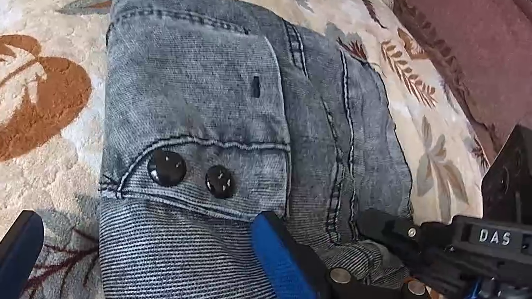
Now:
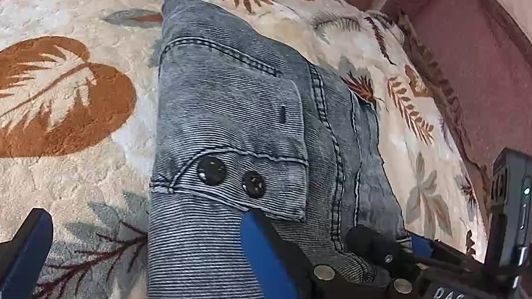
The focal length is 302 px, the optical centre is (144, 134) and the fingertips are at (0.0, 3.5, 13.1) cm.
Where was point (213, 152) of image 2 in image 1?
[168, 145]
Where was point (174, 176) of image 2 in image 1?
[121, 177]
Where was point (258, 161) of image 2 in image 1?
[224, 152]
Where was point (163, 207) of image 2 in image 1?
[111, 215]
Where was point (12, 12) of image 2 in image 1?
out of view
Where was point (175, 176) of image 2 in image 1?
[123, 178]
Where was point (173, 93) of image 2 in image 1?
[116, 76]
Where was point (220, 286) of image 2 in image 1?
out of view
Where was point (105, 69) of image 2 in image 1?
[57, 61]
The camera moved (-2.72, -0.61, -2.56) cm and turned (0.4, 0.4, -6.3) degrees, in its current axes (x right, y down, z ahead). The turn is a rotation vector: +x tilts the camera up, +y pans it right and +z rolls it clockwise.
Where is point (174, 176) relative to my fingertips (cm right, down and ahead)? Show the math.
In image 1: (121, 177)
Lens distortion: small
With the camera's turn undone = (121, 177) rotated by (-0.4, -0.4, 6.3) degrees = (114, 176)
Shift in x = 114 - 174 = -60 px
Pixels from centre = 114 - 144 = -30 px
Depth = (focal length · move right - pixels from centre · move ahead) / shift = (302 · (-2.72) - (-30) · (-2.56)) / (-60) = (-821.44 - 76.8) / (-60) = -898.24 / (-60) = 15.0 cm
Right of the camera = (x - centre x) · depth / focal length = (174 - 144) · 15.0 / 302 = 1.5 cm
Down from the camera = (y - centre y) · depth / focal length = (176 - 134) · 15.0 / 302 = 2.1 cm
From the fingertips = (right, down, depth) - fingertips = (1.5, 2.1, 15.0) - (0.0, 3.5, 13.1) = (1.5, -1.4, 1.9) cm
Is that point where the fingertips would close? no
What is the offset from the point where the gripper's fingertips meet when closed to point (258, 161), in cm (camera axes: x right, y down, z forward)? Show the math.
In image 1: (224, 152)
Lens distortion: too large to triangulate
Depth ≈ 14.8 cm
Right of the camera ≈ 5.9 cm
Down from the camera ≈ 1.4 cm
From the fingertips = (right, down, depth) - fingertips = (5.9, 1.4, 14.8) - (0.0, 3.5, 13.1) = (5.9, -2.1, 1.7) cm
Is that point where the fingertips would close? no
